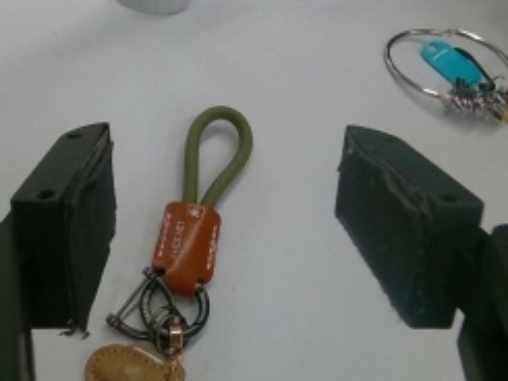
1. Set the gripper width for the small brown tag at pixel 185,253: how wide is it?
The breadth of the small brown tag at pixel 185,253 is about 2.4 centimetres.
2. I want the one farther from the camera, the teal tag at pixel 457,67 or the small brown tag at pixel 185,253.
Between the teal tag at pixel 457,67 and the small brown tag at pixel 185,253, the one lying at greater depth is the teal tag.
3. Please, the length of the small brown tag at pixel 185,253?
The actual length of the small brown tag at pixel 185,253 is close to 3.9 centimetres.
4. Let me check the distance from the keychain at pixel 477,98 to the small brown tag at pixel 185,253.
The real-world distance between the keychain at pixel 477,98 and the small brown tag at pixel 185,253 is approximately 24.4 centimetres.
